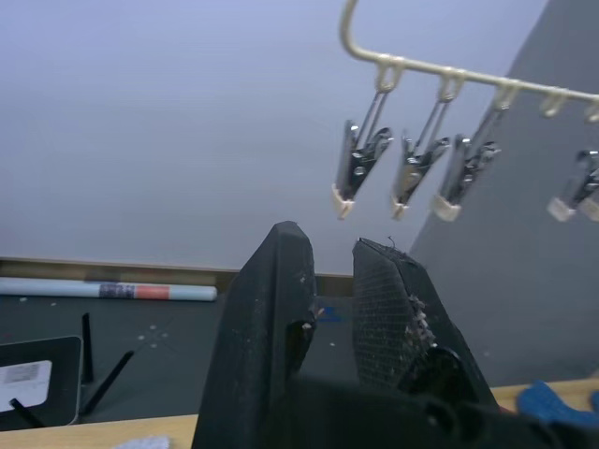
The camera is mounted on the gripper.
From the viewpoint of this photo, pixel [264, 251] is 0.079 meters away.
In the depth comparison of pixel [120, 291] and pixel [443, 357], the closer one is pixel [443, 357].
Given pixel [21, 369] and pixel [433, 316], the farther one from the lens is pixel [21, 369].
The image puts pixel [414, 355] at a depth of 0.064 meters.
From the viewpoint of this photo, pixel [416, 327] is 0.066 meters away.
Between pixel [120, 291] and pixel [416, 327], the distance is 1.092 meters.
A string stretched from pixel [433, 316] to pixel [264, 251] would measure 0.036 meters.
